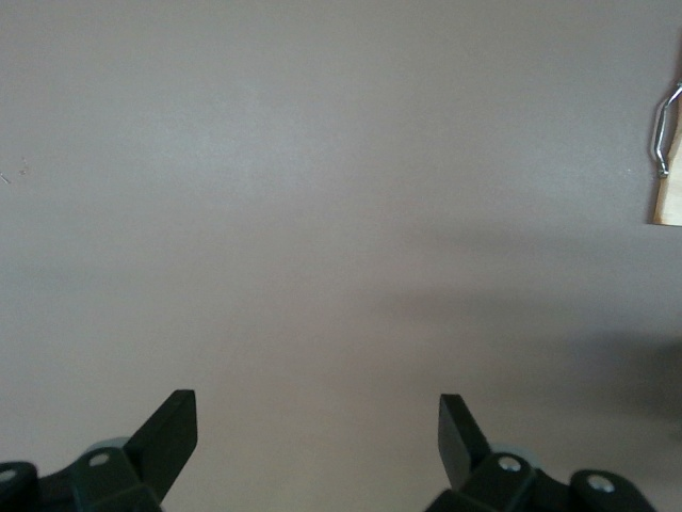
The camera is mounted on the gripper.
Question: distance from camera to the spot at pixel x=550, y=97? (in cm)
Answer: Looks like 51.6 centimetres.

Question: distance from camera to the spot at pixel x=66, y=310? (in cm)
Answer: Looks like 60.4 centimetres.

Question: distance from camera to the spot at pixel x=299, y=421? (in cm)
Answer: Looks like 61.3 centimetres.

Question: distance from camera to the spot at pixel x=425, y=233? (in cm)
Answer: Looks like 55.4 centimetres.

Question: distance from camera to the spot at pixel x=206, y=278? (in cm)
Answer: Looks like 58.3 centimetres.

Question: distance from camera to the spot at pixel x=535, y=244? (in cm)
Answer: Looks like 54.9 centimetres.

